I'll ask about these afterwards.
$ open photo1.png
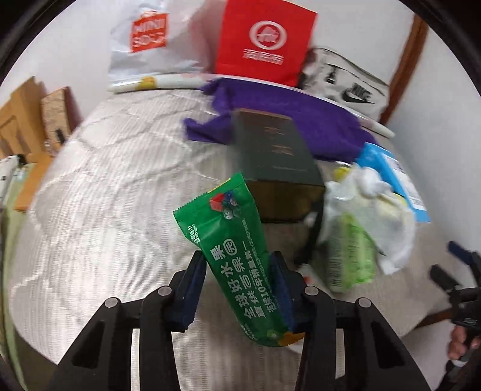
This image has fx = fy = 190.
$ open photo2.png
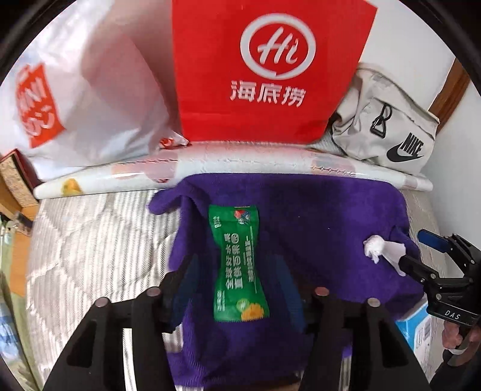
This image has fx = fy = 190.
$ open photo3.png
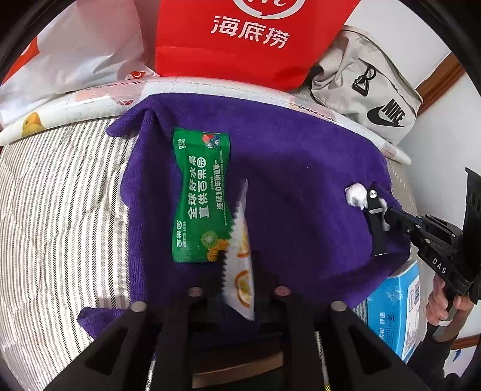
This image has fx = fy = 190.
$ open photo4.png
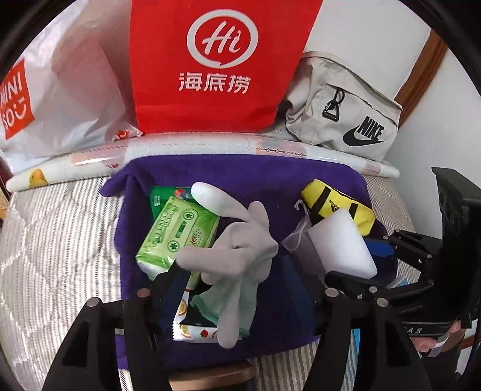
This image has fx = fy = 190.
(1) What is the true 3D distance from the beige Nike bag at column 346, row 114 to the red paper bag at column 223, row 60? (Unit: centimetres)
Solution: 22.8 centimetres
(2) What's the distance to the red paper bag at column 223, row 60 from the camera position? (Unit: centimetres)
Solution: 17.5 centimetres
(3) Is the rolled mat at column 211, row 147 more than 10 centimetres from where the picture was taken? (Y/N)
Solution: Y
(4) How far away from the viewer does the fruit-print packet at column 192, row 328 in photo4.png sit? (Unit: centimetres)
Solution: 13.2 centimetres
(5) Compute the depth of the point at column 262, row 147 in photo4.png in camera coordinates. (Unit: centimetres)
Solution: 23.4 centimetres
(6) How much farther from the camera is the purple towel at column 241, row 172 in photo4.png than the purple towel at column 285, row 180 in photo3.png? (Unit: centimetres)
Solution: 3.8 centimetres
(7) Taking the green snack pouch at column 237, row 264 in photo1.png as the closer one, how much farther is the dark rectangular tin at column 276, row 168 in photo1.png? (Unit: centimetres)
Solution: 3.7 centimetres
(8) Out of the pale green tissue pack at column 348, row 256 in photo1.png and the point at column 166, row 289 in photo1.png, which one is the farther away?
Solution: The pale green tissue pack at column 348, row 256 in photo1.png
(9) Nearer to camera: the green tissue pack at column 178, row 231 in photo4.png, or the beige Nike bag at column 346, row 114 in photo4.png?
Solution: The green tissue pack
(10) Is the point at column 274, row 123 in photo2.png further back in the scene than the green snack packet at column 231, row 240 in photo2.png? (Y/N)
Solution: Y
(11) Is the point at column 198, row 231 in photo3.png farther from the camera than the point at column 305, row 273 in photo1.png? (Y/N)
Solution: N
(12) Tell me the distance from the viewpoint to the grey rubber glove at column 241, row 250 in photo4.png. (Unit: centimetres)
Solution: 13.7 centimetres
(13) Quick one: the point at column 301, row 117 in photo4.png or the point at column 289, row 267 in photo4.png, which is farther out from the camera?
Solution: The point at column 301, row 117 in photo4.png
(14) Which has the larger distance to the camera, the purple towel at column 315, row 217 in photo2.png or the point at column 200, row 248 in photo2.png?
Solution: The purple towel at column 315, row 217 in photo2.png
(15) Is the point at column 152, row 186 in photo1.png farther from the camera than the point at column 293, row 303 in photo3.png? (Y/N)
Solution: Y
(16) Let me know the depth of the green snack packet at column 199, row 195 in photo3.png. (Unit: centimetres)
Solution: 14.3 centimetres
